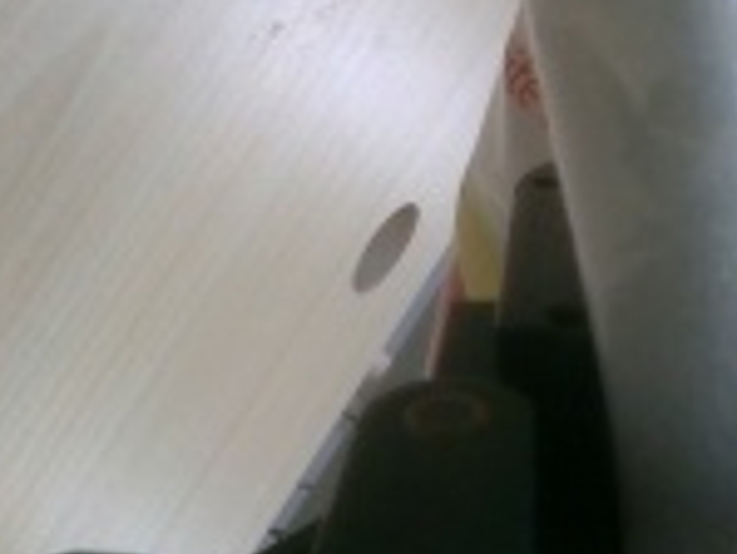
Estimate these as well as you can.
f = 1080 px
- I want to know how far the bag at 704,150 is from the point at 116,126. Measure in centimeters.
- about 25.6 cm
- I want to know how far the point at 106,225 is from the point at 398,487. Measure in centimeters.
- about 27.3 cm
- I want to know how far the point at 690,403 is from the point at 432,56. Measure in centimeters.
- about 39.0 cm
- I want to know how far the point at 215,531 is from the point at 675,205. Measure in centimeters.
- about 53.6 cm
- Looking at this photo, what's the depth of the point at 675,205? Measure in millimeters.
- about 65 mm
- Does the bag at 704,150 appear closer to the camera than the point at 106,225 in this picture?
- yep
